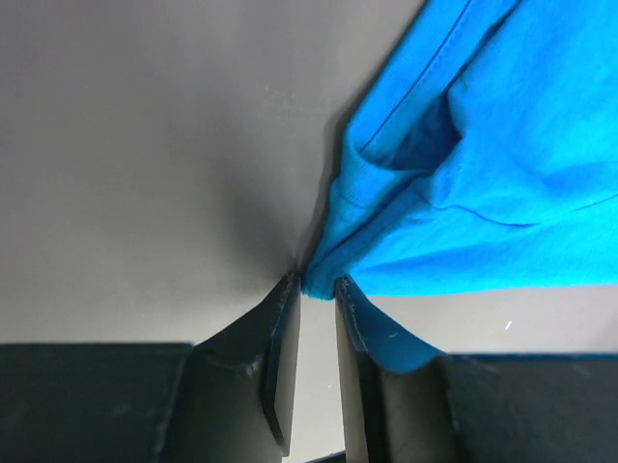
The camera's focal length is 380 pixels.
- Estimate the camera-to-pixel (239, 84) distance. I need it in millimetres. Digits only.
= 100
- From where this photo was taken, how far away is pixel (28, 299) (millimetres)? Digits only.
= 113
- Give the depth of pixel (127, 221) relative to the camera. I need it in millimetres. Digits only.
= 111
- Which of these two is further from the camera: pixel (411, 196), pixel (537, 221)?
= pixel (537, 221)
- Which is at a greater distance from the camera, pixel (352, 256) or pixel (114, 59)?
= pixel (352, 256)
